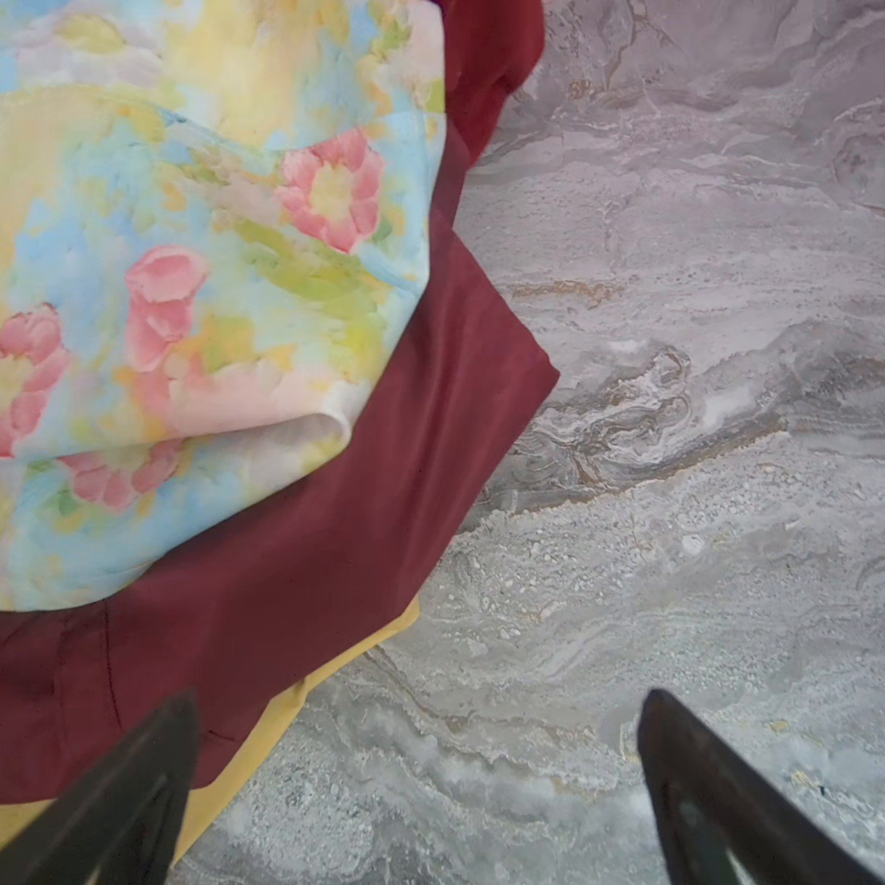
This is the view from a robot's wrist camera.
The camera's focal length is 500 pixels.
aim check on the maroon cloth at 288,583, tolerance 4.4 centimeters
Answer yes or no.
no
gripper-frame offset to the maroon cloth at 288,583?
left by 4.6 centimeters, down by 4.1 centimeters, forward by 8.1 centimeters
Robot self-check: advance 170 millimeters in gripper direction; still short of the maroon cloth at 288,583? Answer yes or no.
no
